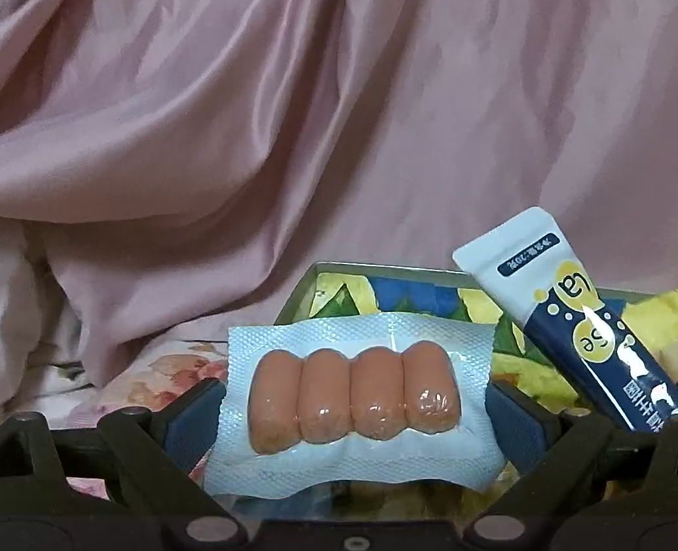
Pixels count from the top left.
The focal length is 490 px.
(1) Between pixel (88, 179) and pixel (457, 5), which is nearer the lens? Format: JSON
Solution: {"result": "pixel (88, 179)"}
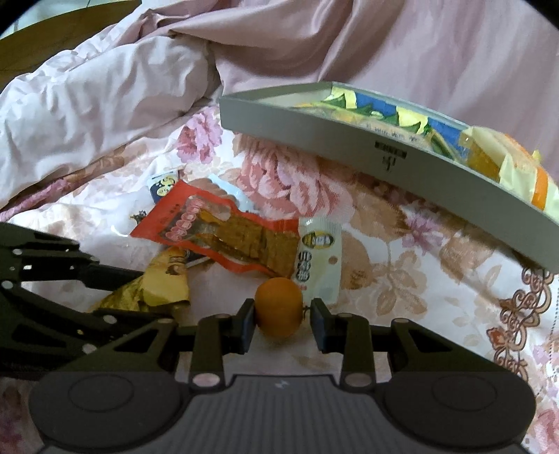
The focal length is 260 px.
(2) Between pixel (385, 188) and pixel (298, 90), which is nearer the lens? Format: JSON
Solution: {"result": "pixel (385, 188)"}
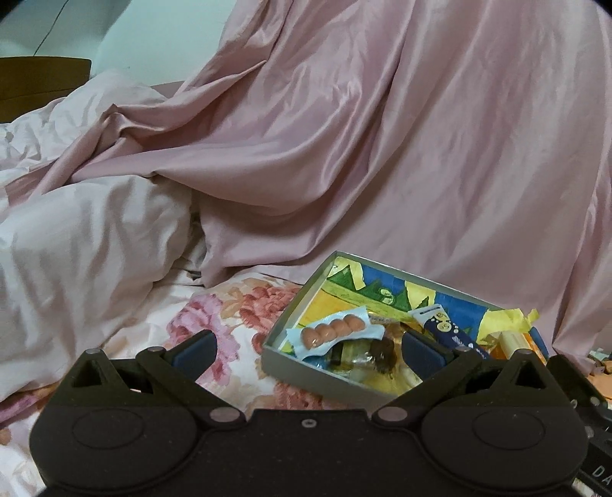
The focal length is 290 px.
(3) Between pixel (324, 439) and pixel (357, 378), which is nearer the lens? Format: JSON
Solution: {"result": "pixel (324, 439)"}
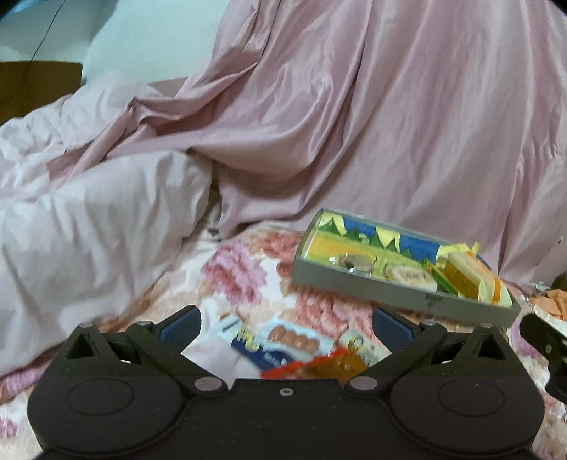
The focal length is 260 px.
(4) Between pixel (147, 349) and pixel (174, 327), which is nearer the lens? Format: JSON
Solution: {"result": "pixel (147, 349)"}
